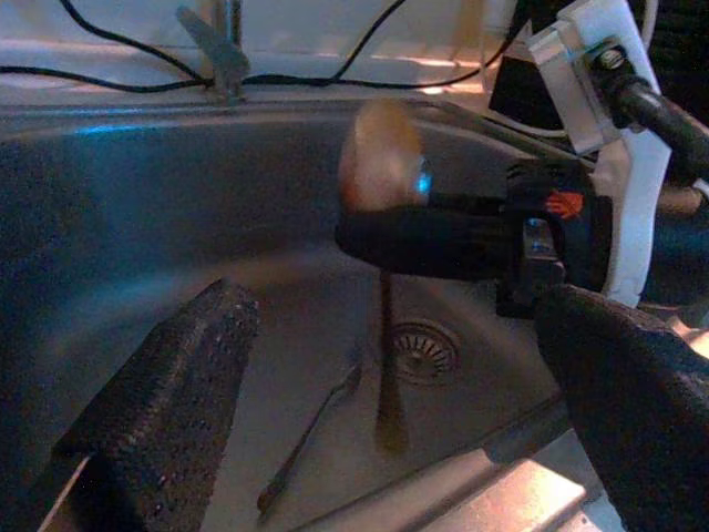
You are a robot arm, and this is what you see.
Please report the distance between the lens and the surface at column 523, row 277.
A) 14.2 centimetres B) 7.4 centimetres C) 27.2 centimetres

A)

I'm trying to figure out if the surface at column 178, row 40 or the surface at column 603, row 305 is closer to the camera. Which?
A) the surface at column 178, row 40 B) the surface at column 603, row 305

B)

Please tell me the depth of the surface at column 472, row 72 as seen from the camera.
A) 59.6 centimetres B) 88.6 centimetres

A)

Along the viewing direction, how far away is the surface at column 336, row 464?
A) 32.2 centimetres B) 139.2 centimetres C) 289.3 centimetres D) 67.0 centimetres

A)

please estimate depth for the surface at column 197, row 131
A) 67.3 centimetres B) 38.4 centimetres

B)

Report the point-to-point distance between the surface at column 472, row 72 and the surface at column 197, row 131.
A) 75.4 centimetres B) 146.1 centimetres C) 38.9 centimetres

C)

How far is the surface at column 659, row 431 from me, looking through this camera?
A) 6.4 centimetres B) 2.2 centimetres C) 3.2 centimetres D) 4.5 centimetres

A)

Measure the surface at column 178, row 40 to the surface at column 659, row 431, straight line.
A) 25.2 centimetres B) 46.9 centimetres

B)

